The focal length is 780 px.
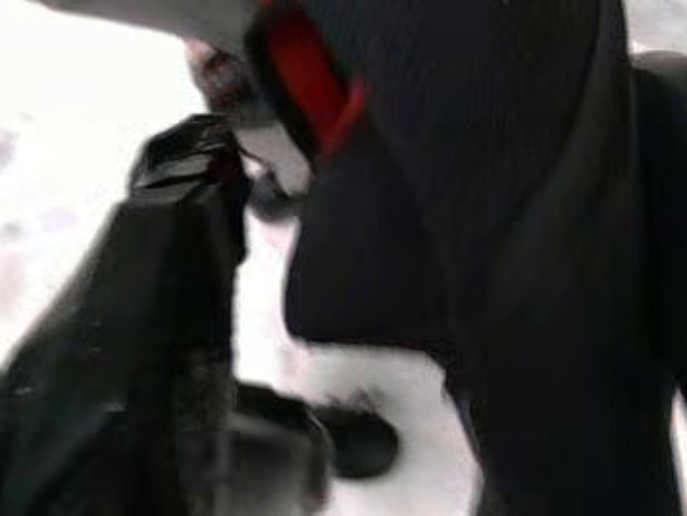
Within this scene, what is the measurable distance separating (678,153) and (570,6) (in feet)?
0.059

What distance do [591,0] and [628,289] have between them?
0.027m

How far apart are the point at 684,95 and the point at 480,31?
0.024 m

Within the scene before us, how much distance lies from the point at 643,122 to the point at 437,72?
0.023 m

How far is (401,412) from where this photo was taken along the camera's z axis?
804mm

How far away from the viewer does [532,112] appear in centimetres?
6.6

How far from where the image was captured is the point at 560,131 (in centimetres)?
6.7

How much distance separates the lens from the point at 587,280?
2.88 inches

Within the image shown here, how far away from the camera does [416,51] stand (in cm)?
6.5

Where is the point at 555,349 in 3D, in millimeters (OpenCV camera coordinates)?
(21, 9, 77)

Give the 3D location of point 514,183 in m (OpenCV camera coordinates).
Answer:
(0.015, -0.007, 0.069)

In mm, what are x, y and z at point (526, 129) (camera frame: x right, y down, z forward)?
(16, -11, 67)

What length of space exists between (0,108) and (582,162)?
107.2cm

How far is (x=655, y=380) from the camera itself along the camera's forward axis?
0.079m

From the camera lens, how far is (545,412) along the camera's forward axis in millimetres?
80

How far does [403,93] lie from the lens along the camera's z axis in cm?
6.8

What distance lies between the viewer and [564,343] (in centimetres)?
7.6
